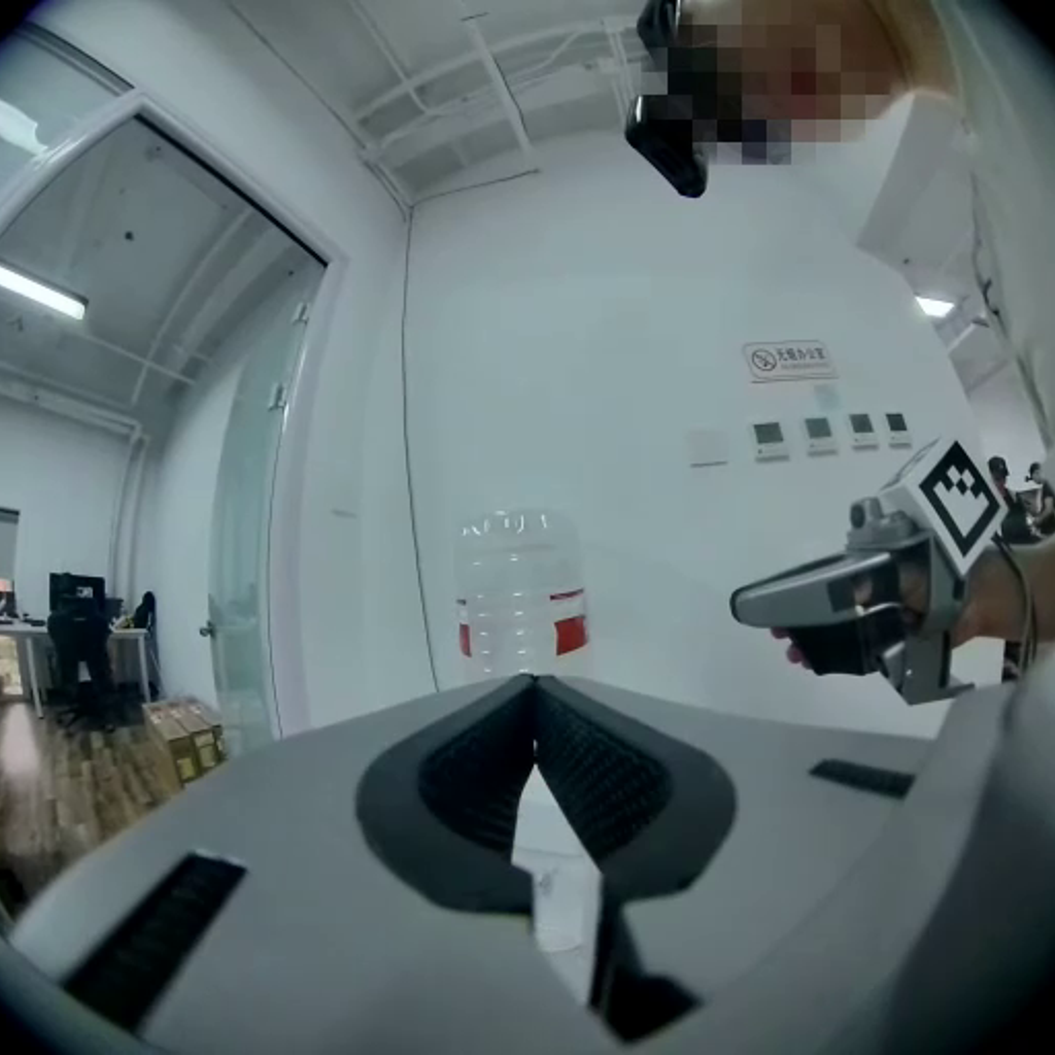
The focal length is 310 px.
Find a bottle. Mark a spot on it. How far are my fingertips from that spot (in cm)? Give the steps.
Where the fingertips would meet: pixel (543, 669), depth ≈ 11.0 cm
Bottle: pixel (524, 592), depth ≈ 49.5 cm
Ahead = object depth - fingertip depth = 49.5 - 11.0 = 38.5 cm
Right of the fingertips ≈ -0.5 cm
Down from the fingertips ≈ 5.4 cm
Straight-line distance = √(ahead² + right² + down²) = √(38.5² + (-0.5)² + 5.4²) = 38.9 cm
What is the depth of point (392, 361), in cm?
97.6
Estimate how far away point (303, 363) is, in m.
0.76
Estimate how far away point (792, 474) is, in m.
0.58
